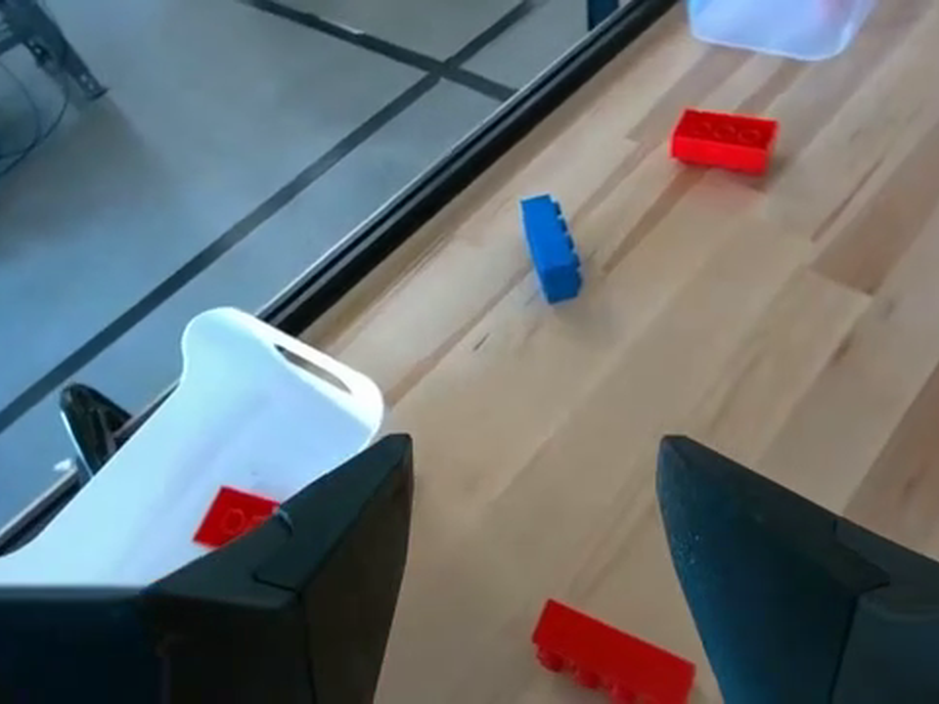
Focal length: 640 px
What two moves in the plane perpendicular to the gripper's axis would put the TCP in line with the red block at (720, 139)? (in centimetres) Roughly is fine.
Right 15 cm, then up 5 cm
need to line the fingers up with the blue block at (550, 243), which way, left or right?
Right
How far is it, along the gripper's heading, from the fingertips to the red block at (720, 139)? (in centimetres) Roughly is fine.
35 cm
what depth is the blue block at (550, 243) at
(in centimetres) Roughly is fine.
39 cm
